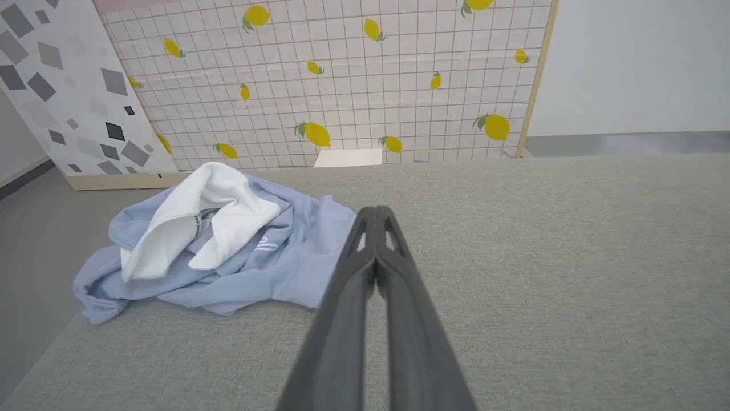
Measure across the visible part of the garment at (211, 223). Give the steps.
Physical size ≈ 15.2 cm
Opposite edges: (207, 163), (217, 313)
Size in pixels = √((217 − 207)² + (313 − 163)²) = 150 px
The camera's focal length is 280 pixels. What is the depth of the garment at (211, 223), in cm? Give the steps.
Distance from the camera = focal length × physical size / size in pixels = 280 × 15.2 / 150 = 28.4 cm
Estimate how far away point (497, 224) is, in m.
0.307
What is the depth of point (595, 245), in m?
0.268
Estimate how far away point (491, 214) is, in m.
0.320
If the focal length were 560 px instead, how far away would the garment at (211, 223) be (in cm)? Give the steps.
Distance from the camera = focal length × physical size / size in pixels = 560 × 15.2 / 150 = 56.7 cm
